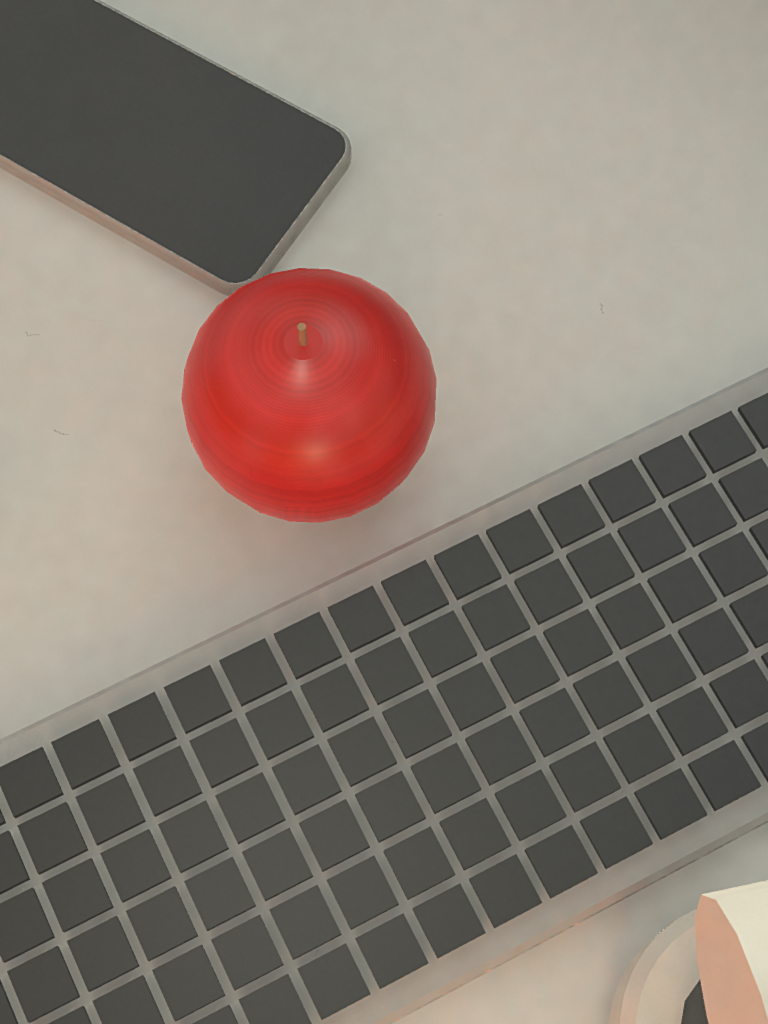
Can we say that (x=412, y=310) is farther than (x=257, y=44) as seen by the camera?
No

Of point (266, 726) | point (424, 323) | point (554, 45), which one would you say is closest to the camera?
point (266, 726)

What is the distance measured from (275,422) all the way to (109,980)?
170mm

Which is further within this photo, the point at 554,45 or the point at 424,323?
the point at 554,45

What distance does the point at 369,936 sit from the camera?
47.6 cm

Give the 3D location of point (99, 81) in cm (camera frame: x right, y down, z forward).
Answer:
(-10.4, -15.8, 59.4)

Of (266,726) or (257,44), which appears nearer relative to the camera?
(266,726)

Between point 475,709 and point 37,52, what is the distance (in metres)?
0.30

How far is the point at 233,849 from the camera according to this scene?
0.49 meters

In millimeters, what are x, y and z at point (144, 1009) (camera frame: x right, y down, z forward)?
(-69, 144, 469)

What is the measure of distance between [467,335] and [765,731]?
17.0 centimetres

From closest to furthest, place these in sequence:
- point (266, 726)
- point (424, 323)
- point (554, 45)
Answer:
point (266, 726)
point (424, 323)
point (554, 45)

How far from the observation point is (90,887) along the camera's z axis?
482 millimetres

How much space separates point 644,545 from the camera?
51.8cm

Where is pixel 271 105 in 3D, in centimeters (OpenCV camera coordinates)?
(-4.1, -14.8, 58.9)

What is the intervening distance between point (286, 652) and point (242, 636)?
1.6 centimetres

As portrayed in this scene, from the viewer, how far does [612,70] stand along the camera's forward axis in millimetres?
603

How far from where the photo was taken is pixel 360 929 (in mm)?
480

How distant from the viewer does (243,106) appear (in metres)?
0.59

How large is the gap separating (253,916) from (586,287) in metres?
0.24

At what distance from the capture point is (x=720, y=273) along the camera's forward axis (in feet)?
1.88

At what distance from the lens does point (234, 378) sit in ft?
1.58

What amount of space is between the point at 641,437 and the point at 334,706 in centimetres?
13.6
